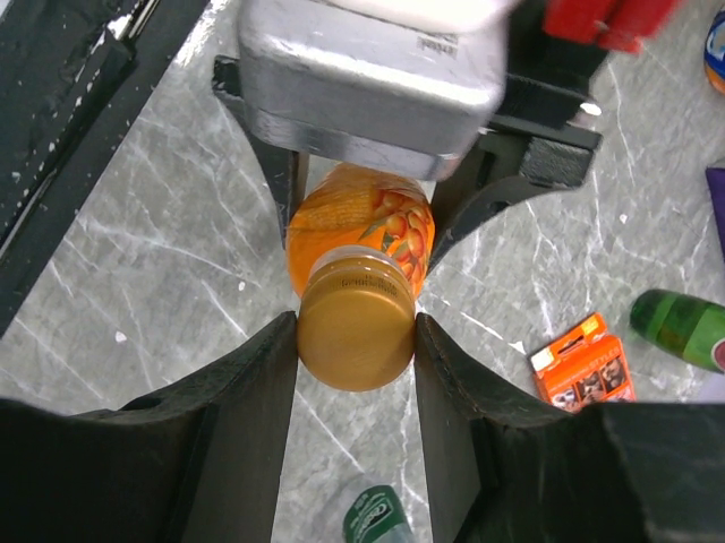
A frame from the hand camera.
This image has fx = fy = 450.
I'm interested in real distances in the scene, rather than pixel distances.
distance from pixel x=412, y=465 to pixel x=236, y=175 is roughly 351 mm
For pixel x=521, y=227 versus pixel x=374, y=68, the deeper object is pixel x=521, y=227.
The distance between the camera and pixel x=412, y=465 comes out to 484 mm.
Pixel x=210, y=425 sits 64 mm from the camera.
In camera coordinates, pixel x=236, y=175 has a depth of 360 mm.
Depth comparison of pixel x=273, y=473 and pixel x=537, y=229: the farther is pixel x=537, y=229.
